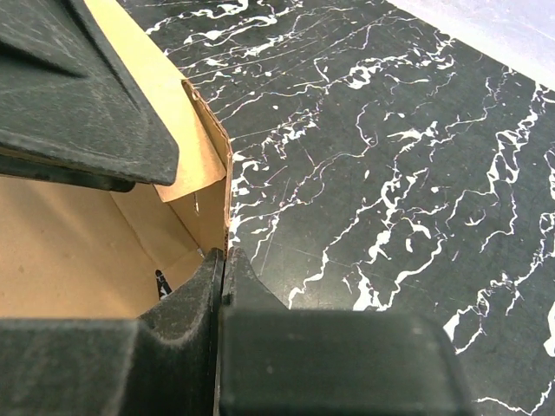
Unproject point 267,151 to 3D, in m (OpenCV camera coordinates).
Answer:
(-0.009, -0.047, 0.313)

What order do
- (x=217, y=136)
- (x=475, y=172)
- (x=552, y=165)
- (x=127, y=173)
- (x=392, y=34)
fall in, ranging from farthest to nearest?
(x=392, y=34) → (x=552, y=165) → (x=475, y=172) → (x=217, y=136) → (x=127, y=173)

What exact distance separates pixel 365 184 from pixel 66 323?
29.8cm

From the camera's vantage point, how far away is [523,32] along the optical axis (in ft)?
1.540

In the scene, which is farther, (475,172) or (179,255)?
(475,172)

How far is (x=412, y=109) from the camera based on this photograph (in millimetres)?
387

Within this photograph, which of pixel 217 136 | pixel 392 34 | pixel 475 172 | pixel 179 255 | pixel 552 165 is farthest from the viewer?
pixel 392 34

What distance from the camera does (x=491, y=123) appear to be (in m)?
0.400

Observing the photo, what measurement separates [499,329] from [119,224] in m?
0.266

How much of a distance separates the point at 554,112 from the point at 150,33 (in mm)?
441

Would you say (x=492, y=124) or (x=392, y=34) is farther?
(x=392, y=34)

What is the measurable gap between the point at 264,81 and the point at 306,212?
153mm

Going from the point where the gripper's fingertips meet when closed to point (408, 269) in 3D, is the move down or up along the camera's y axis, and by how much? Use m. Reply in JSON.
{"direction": "down", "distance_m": 0.025}

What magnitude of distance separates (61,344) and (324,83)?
1.257 ft

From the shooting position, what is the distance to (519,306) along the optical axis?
0.278m

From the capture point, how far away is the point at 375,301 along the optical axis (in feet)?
0.839

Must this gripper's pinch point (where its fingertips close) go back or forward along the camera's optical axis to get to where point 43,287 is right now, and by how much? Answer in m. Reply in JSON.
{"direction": "forward", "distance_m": 0.064}

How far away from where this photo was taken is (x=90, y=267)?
225 mm

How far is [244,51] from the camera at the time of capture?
0.388 m

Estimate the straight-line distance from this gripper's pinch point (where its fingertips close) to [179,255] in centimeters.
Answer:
10.4

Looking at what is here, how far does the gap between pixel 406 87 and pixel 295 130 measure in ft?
0.496

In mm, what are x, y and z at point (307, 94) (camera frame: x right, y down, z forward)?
(28, -109, 367)

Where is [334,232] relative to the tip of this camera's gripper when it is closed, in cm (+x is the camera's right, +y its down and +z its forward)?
(6.2, -0.1, 13.3)

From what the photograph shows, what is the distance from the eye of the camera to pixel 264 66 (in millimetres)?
379

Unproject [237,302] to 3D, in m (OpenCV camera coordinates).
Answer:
(-0.010, 0.022, 0.087)

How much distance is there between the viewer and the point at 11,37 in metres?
0.077

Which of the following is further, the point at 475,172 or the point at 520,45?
the point at 520,45
